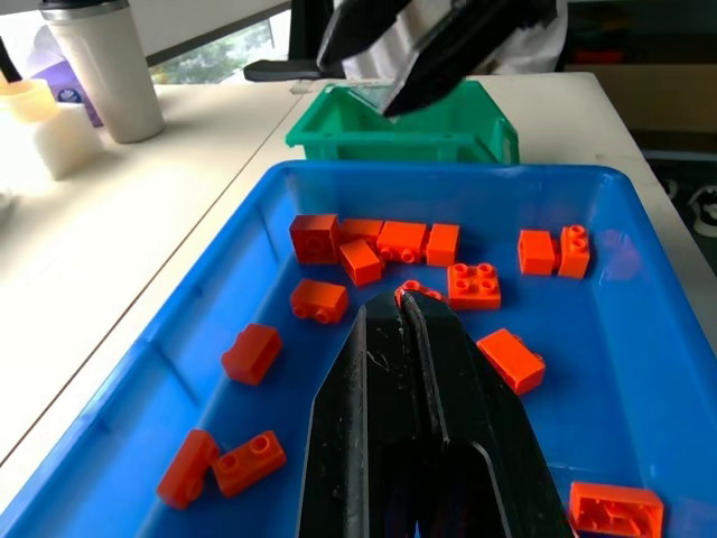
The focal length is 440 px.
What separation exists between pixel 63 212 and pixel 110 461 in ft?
1.189

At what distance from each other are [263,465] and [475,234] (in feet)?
0.690

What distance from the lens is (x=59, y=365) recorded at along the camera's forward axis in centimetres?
28.8

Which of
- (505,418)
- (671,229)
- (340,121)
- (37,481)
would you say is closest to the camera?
(505,418)

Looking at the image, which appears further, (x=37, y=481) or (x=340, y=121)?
(x=340, y=121)

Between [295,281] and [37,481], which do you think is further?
[295,281]

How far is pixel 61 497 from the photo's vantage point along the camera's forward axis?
0.526 ft

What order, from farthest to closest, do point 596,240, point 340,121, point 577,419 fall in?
point 340,121, point 596,240, point 577,419

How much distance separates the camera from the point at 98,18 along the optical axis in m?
0.482

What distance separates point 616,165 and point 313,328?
1.104ft

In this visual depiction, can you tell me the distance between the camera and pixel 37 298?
1.134ft

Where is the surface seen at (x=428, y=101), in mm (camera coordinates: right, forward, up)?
(30, 186, 72)

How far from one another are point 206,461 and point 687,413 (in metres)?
0.207

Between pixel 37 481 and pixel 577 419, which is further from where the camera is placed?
pixel 577 419

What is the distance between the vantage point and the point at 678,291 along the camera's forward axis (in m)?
0.198

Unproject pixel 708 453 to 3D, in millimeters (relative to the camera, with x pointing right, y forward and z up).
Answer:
(122, 151, -63)

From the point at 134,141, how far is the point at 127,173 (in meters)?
0.093

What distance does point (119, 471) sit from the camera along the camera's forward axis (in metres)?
0.186

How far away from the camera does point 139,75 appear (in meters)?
0.542

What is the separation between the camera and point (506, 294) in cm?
28.2

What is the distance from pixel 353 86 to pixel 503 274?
24.0cm

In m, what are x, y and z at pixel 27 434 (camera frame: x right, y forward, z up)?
(-0.189, 0.249, -0.093)

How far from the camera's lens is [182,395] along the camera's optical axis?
8.80 inches
